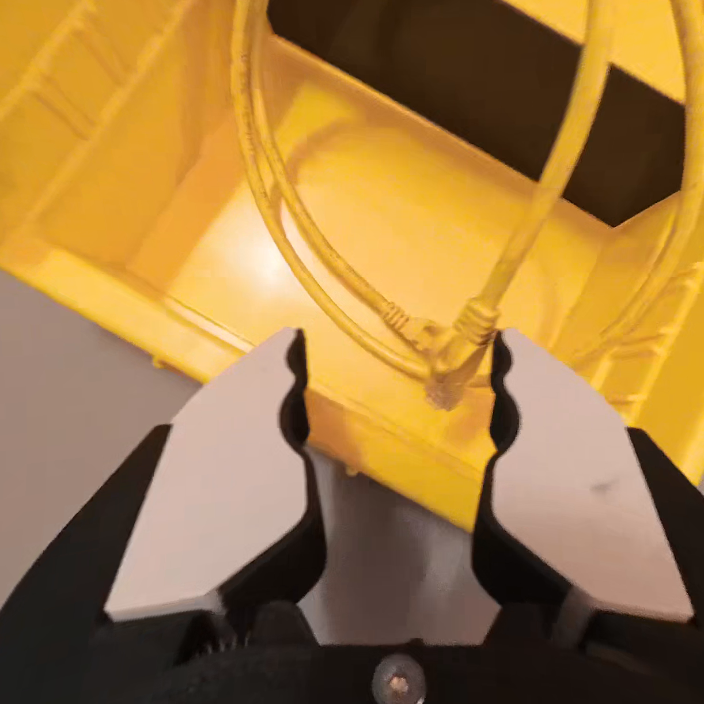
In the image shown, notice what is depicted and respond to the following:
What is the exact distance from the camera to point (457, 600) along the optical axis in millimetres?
196

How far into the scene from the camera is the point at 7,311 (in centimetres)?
22.0

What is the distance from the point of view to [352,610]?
7.78 inches

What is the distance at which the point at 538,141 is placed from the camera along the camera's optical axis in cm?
18.3

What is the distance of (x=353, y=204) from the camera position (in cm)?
21.6

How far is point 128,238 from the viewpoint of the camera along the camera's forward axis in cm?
21.2

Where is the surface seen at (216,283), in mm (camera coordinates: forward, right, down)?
(216, -58, -30)

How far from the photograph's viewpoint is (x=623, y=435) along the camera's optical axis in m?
0.083

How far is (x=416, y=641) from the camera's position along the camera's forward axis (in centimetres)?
19.4

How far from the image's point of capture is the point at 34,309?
22.0 cm

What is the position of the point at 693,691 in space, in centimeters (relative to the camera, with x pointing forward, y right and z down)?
(4.8, 3.9, 3.9)
